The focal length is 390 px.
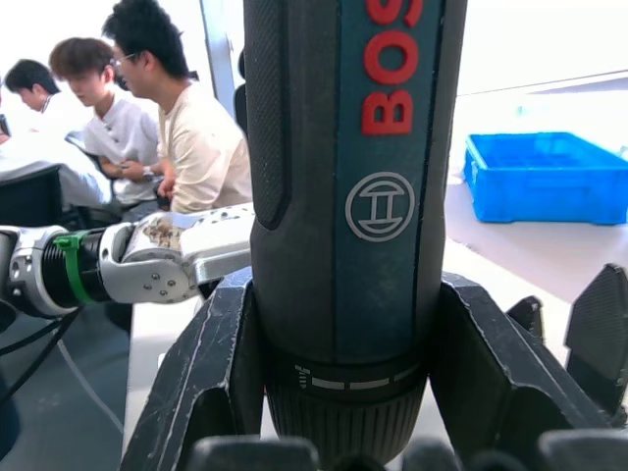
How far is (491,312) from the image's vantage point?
67 mm

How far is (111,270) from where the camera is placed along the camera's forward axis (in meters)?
0.270

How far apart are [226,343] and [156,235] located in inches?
9.64

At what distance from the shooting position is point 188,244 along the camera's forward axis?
27.2cm

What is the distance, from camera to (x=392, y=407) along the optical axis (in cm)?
7.7

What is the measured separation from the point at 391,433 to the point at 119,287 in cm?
25.5

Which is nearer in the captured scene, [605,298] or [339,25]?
[339,25]

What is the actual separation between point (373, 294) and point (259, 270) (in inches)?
0.85

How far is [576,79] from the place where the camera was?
795 millimetres

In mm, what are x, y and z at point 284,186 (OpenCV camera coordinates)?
(-5, -7, 61)

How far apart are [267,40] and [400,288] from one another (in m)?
0.045

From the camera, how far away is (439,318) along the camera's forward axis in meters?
0.077

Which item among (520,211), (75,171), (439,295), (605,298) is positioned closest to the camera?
(439,295)

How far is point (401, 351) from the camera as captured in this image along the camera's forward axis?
71mm

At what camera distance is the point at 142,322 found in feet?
1.227

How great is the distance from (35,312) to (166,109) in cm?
93.8

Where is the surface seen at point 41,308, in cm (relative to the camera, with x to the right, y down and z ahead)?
(-20.2, 5.7, 27.7)

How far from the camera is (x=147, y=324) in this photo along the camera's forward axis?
36.9 cm

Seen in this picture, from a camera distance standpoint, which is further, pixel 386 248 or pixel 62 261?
pixel 62 261

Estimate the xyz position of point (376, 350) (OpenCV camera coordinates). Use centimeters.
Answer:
(1.1, 2.1, 6.9)

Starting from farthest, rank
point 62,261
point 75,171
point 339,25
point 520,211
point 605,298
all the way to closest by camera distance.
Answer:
point 75,171, point 520,211, point 62,261, point 605,298, point 339,25

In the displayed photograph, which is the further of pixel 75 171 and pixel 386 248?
pixel 75 171

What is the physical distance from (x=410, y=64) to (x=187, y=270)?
252 mm
